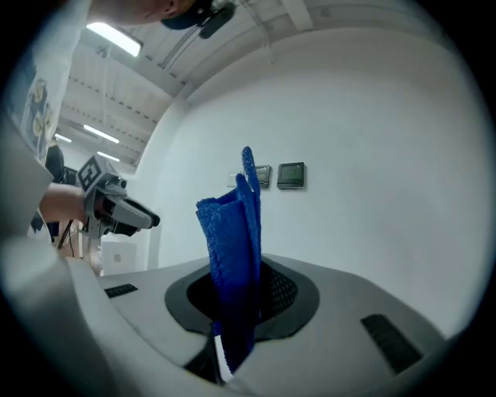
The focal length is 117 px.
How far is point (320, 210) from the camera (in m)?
0.292
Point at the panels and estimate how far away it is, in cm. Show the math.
Position in the image: (292, 176)
Edge pixels: (277, 175), (305, 175)
Size in the image = 305 - 277 = 28 px
True size ≈ 8.8 cm
Distance = focal length × true size / size in the image = 117 × 8.8 / 28 = 36.8 cm
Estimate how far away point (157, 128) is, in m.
1.286
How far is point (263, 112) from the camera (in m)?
0.542
